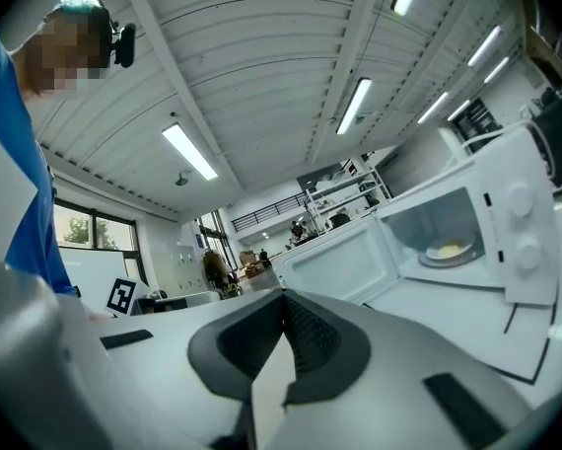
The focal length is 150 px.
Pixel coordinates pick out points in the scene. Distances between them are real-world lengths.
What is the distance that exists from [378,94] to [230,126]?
2953mm

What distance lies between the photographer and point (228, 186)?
3.46 m

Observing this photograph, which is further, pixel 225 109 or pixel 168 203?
pixel 168 203

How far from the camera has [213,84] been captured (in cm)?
118.6

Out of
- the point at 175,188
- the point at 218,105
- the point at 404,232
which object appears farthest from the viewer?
the point at 175,188

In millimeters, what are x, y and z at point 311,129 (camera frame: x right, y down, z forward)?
(608, -1906, 2657)

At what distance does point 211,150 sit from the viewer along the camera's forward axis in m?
2.07

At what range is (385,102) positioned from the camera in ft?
7.67

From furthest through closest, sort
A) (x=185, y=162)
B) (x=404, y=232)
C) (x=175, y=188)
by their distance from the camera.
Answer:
(x=175, y=188), (x=185, y=162), (x=404, y=232)

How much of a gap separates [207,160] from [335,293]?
220.9 centimetres

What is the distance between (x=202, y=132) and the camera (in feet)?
5.11

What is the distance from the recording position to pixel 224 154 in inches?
88.90

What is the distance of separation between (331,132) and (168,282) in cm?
436.7

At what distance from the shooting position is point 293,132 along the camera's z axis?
2.58 m

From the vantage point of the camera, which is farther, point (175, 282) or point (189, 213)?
point (189, 213)

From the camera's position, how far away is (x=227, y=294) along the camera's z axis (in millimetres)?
3894

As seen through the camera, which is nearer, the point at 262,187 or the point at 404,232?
the point at 404,232

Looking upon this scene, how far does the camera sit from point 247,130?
2115 millimetres

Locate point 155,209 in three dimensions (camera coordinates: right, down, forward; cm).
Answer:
(-274.1, -30.7, 269.5)

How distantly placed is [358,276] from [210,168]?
7.586 feet

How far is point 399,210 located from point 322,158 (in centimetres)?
405.6

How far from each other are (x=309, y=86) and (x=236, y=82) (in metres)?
1.06

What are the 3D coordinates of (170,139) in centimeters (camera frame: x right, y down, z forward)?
(-119.5, -90.5, 124.8)
